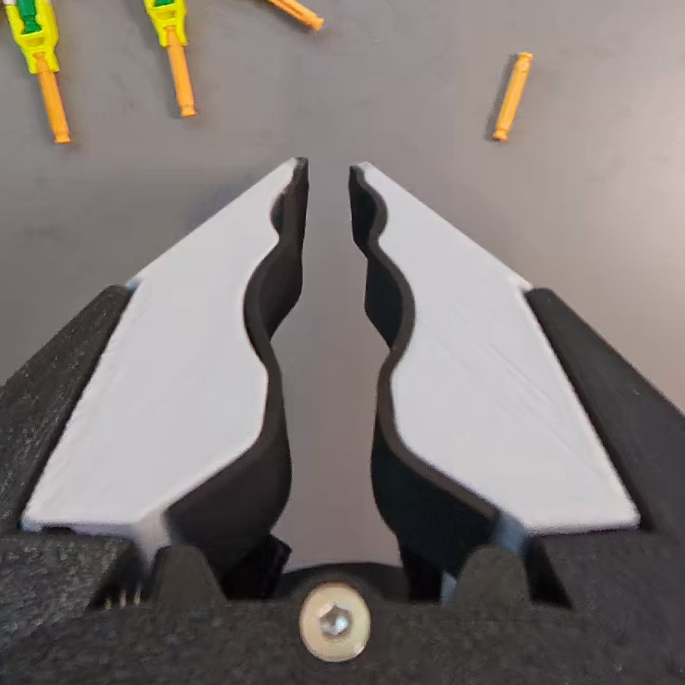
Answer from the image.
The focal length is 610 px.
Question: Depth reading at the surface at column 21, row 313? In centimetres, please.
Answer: Roughly 18 centimeters.

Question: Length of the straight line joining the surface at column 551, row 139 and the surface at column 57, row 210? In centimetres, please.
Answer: Roughly 15 centimeters.

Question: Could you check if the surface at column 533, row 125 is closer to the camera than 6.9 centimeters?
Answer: No.

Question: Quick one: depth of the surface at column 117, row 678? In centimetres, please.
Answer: Roughly 5 centimeters.

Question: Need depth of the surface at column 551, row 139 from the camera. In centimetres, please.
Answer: Roughly 17 centimeters.

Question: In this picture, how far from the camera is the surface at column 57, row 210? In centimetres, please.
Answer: Roughly 17 centimeters.

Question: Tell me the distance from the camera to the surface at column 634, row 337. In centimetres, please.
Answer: Roughly 18 centimeters.

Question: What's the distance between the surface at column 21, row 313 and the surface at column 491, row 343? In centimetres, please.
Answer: Roughly 15 centimeters.

